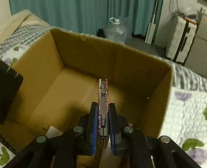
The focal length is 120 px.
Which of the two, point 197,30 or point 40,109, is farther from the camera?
point 197,30

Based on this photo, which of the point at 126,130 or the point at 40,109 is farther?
the point at 40,109

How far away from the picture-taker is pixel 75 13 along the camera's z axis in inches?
50.27

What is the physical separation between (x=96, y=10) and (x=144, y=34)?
90.3cm

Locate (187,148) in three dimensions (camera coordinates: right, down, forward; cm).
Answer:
(15.5, 12.5, 15.9)

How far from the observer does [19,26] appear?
0.485 metres

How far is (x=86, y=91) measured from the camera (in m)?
0.250

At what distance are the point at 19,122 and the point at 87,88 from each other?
168mm

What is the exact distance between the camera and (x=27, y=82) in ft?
0.618

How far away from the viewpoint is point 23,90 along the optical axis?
18.4cm

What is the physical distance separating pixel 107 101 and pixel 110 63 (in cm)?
10.0

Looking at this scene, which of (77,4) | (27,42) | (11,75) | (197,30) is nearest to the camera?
(11,75)

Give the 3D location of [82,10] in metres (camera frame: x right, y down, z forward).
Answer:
(-0.280, -0.970, 1.358)

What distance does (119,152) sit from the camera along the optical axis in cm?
7.0

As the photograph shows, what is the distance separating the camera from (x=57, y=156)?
0.183 ft

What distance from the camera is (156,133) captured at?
111mm

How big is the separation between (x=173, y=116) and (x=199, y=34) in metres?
1.424

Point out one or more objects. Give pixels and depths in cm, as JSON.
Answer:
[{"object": "case", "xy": [102, 109], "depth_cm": 11.3}]
